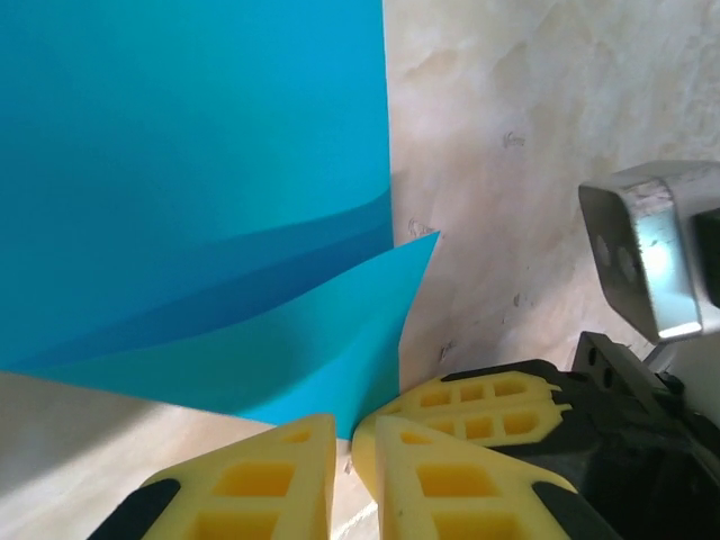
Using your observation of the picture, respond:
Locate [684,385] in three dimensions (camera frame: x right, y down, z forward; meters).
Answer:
(0.094, 0.031, 0.123)

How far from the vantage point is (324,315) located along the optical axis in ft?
0.384

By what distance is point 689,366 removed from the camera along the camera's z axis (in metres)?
0.124

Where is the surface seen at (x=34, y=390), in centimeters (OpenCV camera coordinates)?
(-5.9, 2.2, 8.1)

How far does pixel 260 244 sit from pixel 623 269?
0.092m

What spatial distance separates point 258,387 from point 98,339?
0.039 meters

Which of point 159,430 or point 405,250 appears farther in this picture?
point 405,250

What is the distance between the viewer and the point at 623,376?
12.6 centimetres

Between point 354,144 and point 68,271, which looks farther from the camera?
point 354,144

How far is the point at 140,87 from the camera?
7.8 cm

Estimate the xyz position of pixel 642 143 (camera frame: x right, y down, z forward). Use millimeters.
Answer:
(157, -71, 237)

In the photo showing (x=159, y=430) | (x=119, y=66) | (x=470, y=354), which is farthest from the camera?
(x=470, y=354)

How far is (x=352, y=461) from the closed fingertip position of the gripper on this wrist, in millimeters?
61

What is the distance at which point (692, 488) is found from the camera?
10.1 centimetres

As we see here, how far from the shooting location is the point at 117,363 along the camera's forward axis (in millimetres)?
85

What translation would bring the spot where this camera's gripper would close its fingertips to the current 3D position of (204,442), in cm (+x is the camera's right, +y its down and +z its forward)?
(-3.8, 0.7, 1.5)

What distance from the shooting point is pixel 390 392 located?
5.82 inches

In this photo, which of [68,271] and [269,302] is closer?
[68,271]

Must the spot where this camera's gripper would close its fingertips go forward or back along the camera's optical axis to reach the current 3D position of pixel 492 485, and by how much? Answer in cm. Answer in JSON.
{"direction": "back", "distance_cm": 2.8}

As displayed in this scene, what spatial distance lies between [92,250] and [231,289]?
0.097 ft

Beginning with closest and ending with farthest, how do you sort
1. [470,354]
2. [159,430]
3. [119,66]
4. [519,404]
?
[119,66], [159,430], [519,404], [470,354]

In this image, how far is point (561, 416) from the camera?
114 millimetres

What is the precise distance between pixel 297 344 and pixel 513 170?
0.343 ft

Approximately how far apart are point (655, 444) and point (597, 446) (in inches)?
0.50

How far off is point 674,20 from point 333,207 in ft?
0.735

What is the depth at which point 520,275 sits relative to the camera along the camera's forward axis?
0.188 m

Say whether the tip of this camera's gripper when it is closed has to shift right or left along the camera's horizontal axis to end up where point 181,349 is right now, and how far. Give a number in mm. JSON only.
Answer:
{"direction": "left", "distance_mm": 37}
